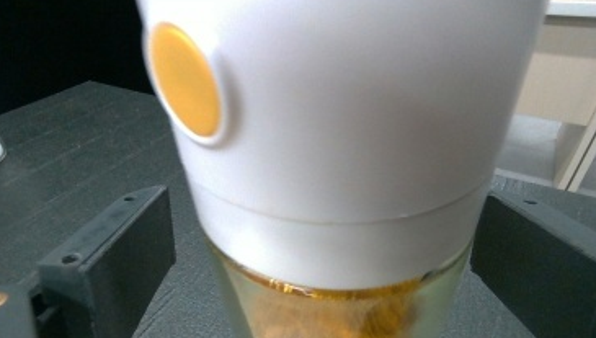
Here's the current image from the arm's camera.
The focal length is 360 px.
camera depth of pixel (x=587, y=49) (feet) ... 4
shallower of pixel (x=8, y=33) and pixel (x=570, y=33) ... pixel (x=8, y=33)
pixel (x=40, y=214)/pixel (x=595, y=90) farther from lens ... pixel (x=595, y=90)
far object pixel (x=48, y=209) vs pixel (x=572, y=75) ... pixel (x=572, y=75)
